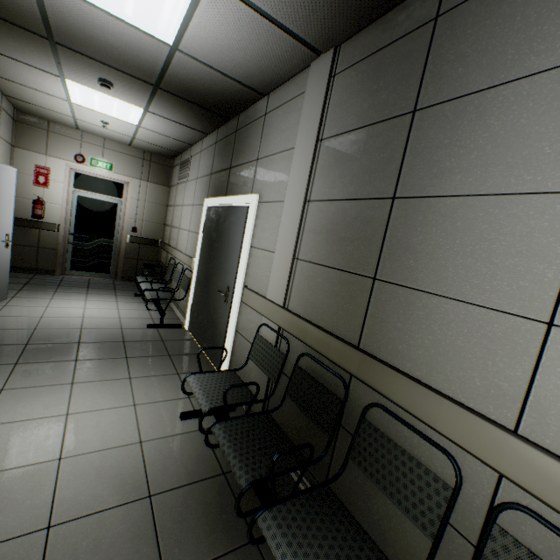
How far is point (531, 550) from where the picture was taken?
1.03 m

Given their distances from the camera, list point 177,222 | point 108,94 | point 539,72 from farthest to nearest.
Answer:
point 177,222
point 108,94
point 539,72

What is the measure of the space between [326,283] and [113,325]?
3756 millimetres

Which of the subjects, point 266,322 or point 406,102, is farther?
point 266,322

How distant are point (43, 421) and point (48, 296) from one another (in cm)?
373

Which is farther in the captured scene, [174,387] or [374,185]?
[174,387]

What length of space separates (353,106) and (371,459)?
2.26 metres

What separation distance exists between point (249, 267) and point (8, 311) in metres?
3.81

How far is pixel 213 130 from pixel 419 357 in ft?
14.9

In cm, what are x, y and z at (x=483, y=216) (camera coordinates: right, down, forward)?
(91, -28, 125)

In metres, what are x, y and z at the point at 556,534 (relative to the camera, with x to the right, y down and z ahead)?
(0.93, 0.85, 0.94)

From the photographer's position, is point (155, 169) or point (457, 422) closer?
point (457, 422)

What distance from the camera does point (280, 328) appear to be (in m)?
2.49

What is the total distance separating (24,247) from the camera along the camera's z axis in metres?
6.11

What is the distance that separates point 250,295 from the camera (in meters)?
2.93

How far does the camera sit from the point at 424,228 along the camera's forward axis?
1.47 m

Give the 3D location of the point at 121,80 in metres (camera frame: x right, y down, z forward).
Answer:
(-1.95, -2.45, 3.45)

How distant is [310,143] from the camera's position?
2.33 metres

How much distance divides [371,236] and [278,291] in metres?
1.03

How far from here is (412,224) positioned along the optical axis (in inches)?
60.4

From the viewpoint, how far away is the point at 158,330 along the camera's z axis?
14.7 ft

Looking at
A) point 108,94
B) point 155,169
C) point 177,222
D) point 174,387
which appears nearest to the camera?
point 174,387

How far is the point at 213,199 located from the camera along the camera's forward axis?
4.21 meters
